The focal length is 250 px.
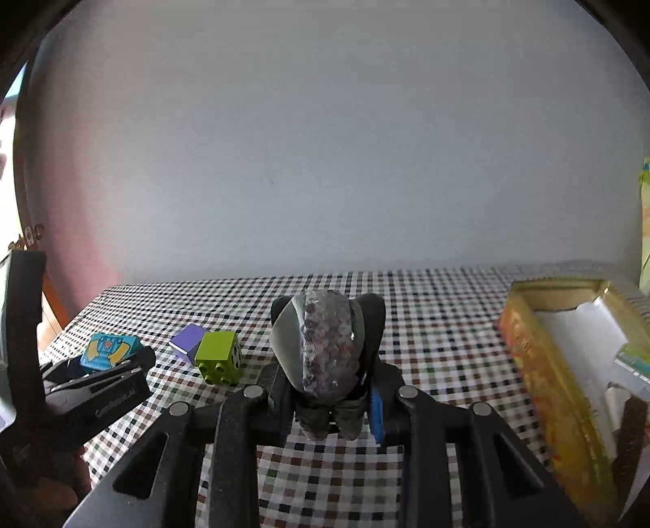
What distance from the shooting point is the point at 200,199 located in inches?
13.48

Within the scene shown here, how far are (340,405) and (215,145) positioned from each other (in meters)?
0.365

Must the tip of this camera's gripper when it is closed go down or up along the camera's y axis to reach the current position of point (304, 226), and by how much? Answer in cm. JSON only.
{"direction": "up", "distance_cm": 11.3}

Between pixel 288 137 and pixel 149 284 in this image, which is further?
pixel 149 284

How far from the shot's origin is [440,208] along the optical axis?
32.5 cm

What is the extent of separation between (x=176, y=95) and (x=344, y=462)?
49.3cm

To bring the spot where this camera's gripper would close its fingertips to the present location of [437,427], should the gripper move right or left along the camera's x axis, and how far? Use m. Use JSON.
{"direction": "right", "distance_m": 0.030}

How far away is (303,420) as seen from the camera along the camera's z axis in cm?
9.0

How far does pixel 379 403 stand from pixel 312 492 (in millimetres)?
103

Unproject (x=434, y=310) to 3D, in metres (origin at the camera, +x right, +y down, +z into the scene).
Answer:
(0.123, 0.035, 0.269)

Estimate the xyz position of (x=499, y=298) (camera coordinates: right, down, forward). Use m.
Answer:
(0.221, 0.025, 0.269)

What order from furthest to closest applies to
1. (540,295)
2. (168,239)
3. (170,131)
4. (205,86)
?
(168,239) > (170,131) > (205,86) > (540,295)

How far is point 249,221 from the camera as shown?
357 millimetres

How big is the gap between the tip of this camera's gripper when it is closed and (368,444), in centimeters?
8.3

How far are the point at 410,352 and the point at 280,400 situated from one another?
0.563ft

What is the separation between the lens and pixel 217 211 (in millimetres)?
350

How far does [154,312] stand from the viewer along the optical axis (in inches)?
12.29

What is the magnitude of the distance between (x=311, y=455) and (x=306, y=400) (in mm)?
94

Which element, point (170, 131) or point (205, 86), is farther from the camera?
point (170, 131)

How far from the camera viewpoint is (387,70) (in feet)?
0.776

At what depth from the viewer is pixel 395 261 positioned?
0.370 meters

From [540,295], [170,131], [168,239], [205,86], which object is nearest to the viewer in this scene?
[540,295]

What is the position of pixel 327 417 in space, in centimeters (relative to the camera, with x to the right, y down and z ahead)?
(0.0, 5.5, 9.0)

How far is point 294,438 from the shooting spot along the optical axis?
153 millimetres

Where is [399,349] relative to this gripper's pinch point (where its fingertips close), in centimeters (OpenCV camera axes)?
(6.7, 3.0, 9.4)

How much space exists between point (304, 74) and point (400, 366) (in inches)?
14.21
